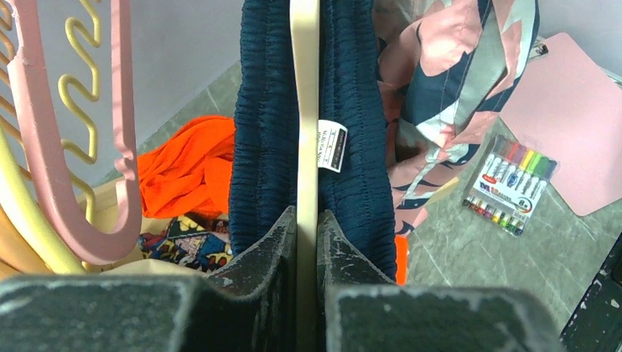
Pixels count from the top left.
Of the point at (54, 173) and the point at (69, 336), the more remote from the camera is the point at (54, 173).
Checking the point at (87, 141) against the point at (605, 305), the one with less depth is the point at (87, 141).
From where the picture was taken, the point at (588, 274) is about fifty centimetres away.
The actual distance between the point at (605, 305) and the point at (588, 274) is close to four centimetres.
